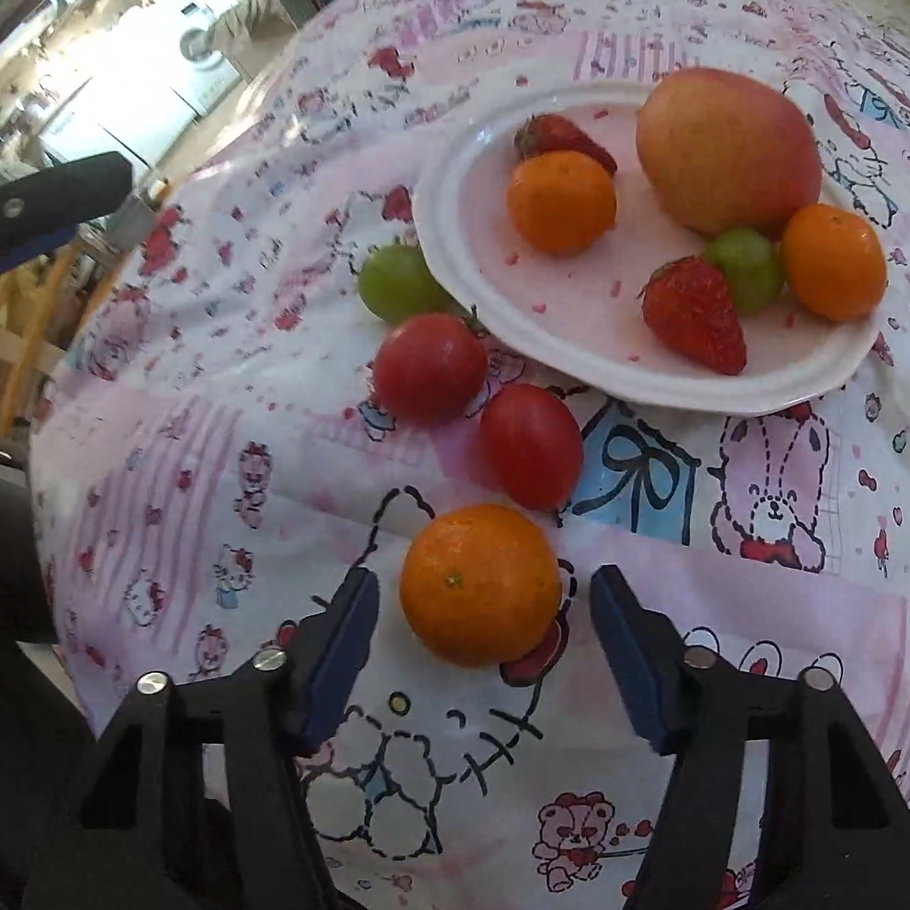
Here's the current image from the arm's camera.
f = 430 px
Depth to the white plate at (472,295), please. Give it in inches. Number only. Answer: 5.1
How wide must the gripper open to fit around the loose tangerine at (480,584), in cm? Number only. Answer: 4.1
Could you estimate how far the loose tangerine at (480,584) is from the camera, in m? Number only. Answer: 0.100
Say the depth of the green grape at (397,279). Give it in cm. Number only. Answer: 14.1
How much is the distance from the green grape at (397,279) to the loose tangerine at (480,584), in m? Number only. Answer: 0.107
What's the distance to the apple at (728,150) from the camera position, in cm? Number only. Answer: 10.0
